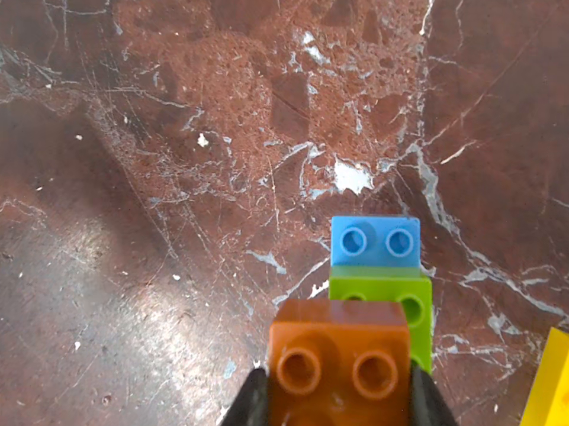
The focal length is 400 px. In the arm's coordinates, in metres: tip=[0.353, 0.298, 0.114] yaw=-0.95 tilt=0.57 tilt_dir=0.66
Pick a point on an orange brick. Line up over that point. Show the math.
Orange brick: at (338, 358)
Going straight down, the gripper lands at: (339, 386)
Gap right in the image ≈ 0.000 m
Gap up in the image ≈ 0.009 m
Image right, in the arm's axes = (cos(yaw), sin(yaw)) = (cos(-0.95), sin(-0.95)) = (0.582, -0.813)
Image up, in the arm's axes = (-sin(yaw), cos(yaw)) = (0.813, 0.582)
Move = gap right * image right + gap up * image up = 0.000 * (0.582, -0.813) + 0.009 * (0.813, 0.582) = (0.007, 0.005) m
Goal = tip + move = (0.353, 0.298) + (0.007, 0.005) = (0.360, 0.303) m
Distance to move = sqrt(0.007^2 + 0.005^2) = 0.009 m
Lined up to begin with (within 0.02 m)? 0.009 < 0.02, so yes
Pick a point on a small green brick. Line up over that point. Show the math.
Small green brick: at (405, 290)
Going straight down, the gripper lands at: (339, 386)
Gap right in the image ≈ 0.020 m
Gap up in the image ≈ 0.015 m
Image right, in the arm's axes = (cos(yaw), sin(yaw)) = (cos(-0.95), sin(-0.95)) = (0.582, -0.813)
Image up, in the arm's axes = (-sin(yaw), cos(yaw)) = (0.813, 0.582)
Move = gap right * image right + gap up * image up = 0.020 * (0.582, -0.813) + 0.015 * (0.813, 0.582) = (0.024, -0.008) m
Goal = tip + move = (0.353, 0.298) + (0.024, -0.008) = (0.377, 0.290) m
Distance to move = sqrt(0.024^2 + (-0.008)^2) = 0.025 m
Lined up to begin with (within 0.02 m)? 0.025 >= 0.02, so no
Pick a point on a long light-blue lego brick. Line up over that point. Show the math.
Long light-blue lego brick: at (370, 240)
Going straight down, the gripper lands at: (339, 386)
Gap right in the image ≈ 0.010 m
Gap up in the image ≈ 0.029 m
Image right, in the arm's axes = (cos(yaw), sin(yaw)) = (cos(-0.95), sin(-0.95)) = (0.582, -0.813)
Image up, in the arm's axes = (-sin(yaw), cos(yaw)) = (0.813, 0.582)
Move = gap right * image right + gap up * image up = 0.010 * (0.582, -0.813) + 0.029 * (0.813, 0.582) = (0.029, 0.009) m
Goal = tip + move = (0.353, 0.298) + (0.029, 0.009) = (0.382, 0.307) m
Distance to move = sqrt(0.029^2 + 0.009^2) = 0.030 m
Lined up to begin with (within 0.02 m)? 0.030 >= 0.02, so no
